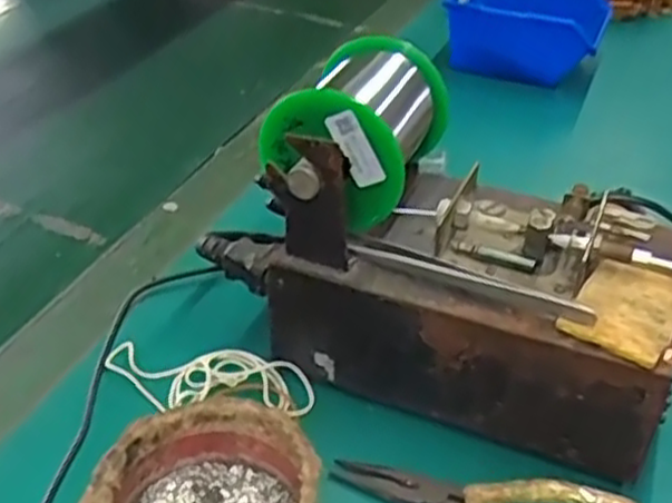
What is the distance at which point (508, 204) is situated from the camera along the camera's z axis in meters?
0.422

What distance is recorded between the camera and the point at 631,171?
0.890 metres

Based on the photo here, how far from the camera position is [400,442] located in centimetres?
39.8

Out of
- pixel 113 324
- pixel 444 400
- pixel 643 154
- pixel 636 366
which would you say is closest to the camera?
pixel 636 366

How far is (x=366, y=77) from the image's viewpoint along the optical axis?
0.424 meters

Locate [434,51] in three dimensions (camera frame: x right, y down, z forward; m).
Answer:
(0.087, -0.178, 0.737)

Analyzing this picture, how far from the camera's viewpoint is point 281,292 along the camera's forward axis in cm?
38.4

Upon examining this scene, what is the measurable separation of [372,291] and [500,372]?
6.5 cm

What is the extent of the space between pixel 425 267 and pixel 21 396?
7.94 inches

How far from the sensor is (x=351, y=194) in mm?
377

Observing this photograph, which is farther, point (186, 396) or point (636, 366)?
point (186, 396)

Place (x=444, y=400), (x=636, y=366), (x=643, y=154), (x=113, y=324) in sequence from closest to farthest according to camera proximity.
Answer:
(x=636, y=366) → (x=444, y=400) → (x=113, y=324) → (x=643, y=154)

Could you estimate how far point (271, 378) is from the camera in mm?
409

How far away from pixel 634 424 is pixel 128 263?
0.956 feet

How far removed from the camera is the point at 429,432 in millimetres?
391

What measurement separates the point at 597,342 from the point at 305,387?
0.468ft

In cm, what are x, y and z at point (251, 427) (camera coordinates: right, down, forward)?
(-3.6, 7.4, 34.7)

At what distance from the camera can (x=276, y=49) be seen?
0.857 meters

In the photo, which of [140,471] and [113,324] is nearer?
[140,471]

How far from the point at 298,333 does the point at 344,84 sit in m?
0.135

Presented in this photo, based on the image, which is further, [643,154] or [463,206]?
[643,154]

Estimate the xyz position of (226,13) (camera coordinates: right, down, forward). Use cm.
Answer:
(-11.4, -24.9, 86.2)

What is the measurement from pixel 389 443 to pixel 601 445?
0.099 m
